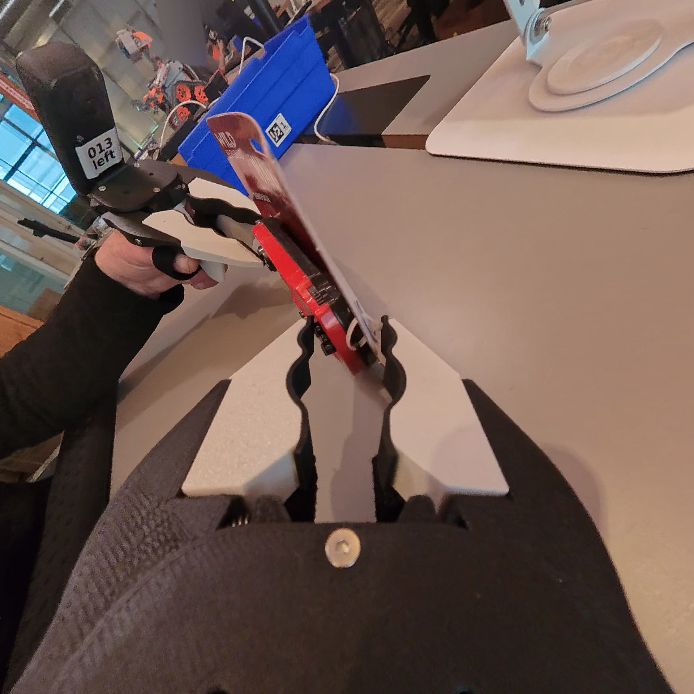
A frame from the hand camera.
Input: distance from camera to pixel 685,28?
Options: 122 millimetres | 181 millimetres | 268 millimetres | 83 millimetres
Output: 181 millimetres
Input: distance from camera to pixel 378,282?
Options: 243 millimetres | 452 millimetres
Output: 243 millimetres
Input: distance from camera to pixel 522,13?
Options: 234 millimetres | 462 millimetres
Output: 234 millimetres
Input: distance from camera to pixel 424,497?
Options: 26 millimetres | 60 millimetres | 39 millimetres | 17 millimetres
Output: 60 millimetres
